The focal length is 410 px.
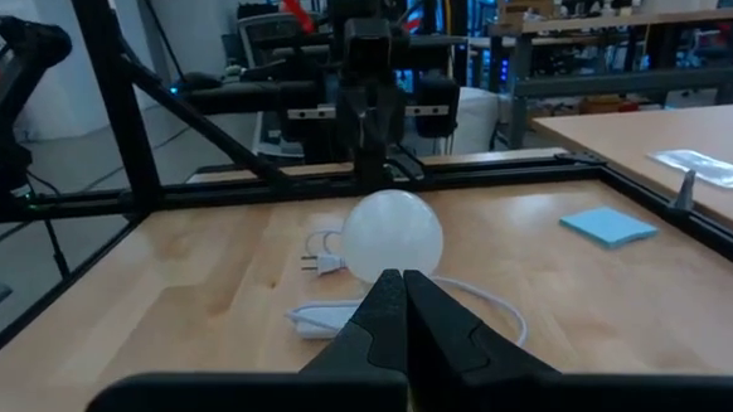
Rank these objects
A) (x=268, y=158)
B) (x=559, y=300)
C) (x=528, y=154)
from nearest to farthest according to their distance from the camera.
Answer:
(x=559, y=300), (x=528, y=154), (x=268, y=158)

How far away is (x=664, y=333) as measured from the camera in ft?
1.089

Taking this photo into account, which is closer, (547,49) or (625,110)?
(625,110)

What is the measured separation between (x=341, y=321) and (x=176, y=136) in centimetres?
374.5

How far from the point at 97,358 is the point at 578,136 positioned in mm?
899

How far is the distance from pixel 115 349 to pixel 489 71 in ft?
9.586

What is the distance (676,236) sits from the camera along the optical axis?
1.534ft

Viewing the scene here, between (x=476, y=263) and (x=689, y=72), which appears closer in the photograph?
(x=476, y=263)

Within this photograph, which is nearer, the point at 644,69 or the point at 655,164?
the point at 655,164

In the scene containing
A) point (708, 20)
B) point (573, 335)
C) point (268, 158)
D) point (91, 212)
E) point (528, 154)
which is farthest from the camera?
point (708, 20)

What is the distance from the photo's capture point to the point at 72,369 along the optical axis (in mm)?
339

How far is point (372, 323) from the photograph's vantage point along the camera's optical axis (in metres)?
0.074

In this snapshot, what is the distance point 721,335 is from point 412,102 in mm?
344

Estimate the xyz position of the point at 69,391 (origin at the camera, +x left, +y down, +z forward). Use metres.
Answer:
(0.237, 0.148, 0.317)

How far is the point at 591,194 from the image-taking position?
0.590 meters

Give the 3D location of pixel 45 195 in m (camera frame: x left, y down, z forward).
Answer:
(0.552, -0.017, 0.691)

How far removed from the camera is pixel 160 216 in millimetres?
632

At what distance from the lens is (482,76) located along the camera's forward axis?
3146 mm

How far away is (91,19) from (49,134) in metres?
4.912

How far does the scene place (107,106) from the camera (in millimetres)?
579

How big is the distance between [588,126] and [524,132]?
1.453 m

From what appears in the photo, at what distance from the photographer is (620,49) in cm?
329.3

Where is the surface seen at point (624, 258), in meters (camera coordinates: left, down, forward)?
(-0.272, 0.056, 0.433)
